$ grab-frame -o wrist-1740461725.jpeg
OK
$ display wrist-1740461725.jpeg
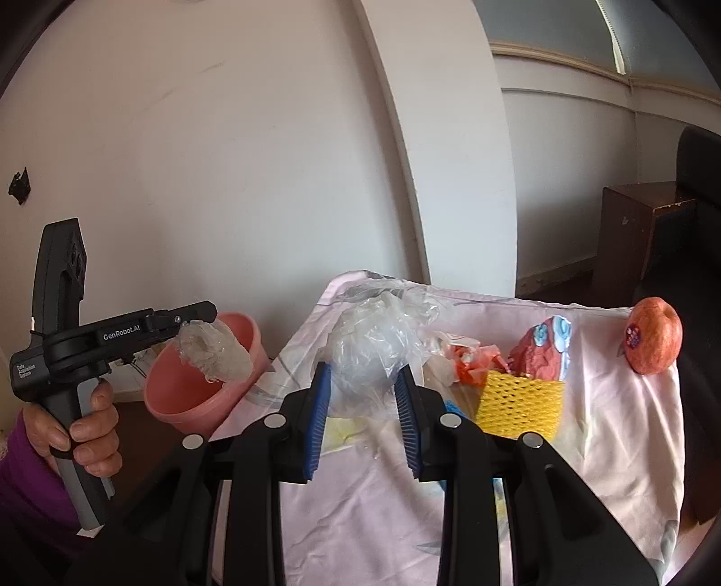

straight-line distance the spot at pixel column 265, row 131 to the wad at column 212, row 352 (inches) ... 24.5
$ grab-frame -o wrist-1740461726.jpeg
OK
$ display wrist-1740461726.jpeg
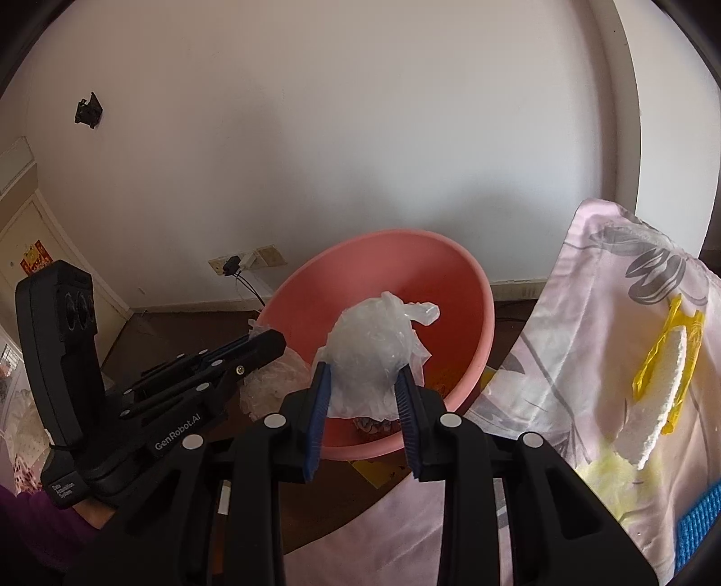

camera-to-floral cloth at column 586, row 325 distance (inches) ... 6.2
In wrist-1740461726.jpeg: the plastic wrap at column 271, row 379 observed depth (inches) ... 6.2
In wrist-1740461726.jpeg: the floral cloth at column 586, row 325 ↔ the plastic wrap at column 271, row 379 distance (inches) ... 8.9
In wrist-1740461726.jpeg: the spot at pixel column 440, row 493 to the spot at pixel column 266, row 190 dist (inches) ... 30.9
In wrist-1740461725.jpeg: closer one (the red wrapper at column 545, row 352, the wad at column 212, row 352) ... wad
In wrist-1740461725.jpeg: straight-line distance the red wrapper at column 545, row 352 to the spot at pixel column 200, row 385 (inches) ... 21.6
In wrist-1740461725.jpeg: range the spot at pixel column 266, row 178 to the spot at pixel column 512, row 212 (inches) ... 25.5
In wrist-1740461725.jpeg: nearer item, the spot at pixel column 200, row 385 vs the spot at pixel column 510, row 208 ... spot at pixel column 200, row 385
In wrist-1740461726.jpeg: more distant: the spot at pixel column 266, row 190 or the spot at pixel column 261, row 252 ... spot at pixel column 261, row 252
